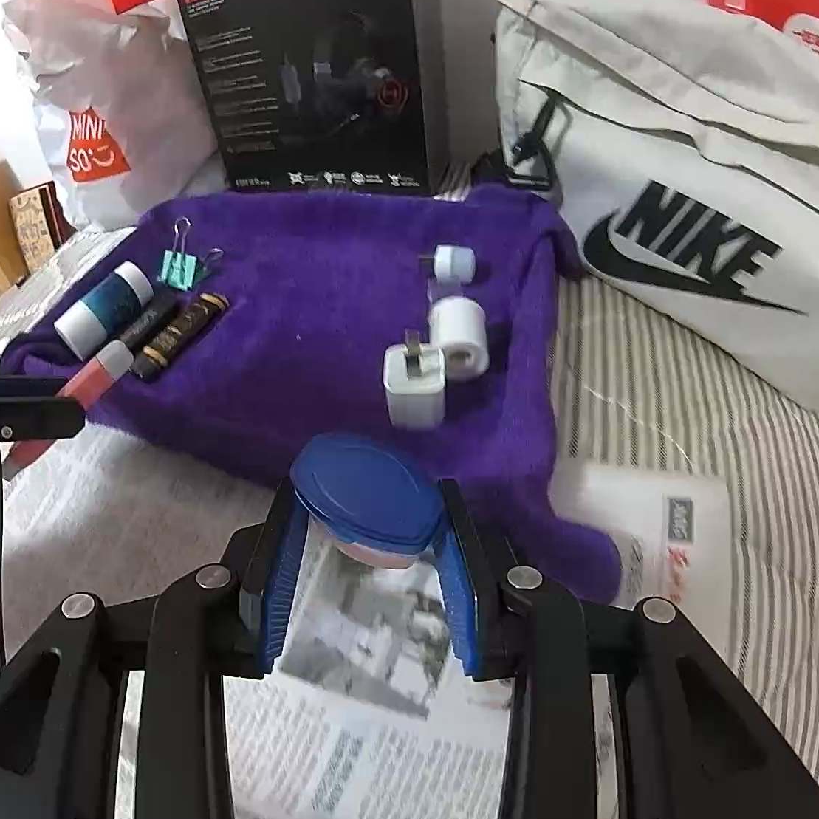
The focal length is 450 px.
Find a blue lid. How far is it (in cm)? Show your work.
Position in the image: (369, 494)
Opposite edges: (295, 461), (438, 530)
Apparent size = sqrt((438 - 295)**2 + (530 - 461)**2) = 159 px
True size ~ 3.7 cm
Distance = focal length * true size / apparent size = 450 * 3.7 / 159 = 10.5 cm
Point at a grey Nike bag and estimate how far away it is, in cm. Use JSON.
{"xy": [738, 184], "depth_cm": 15.7}
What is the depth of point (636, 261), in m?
0.227
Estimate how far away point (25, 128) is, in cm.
55.1
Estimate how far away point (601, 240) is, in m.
0.239
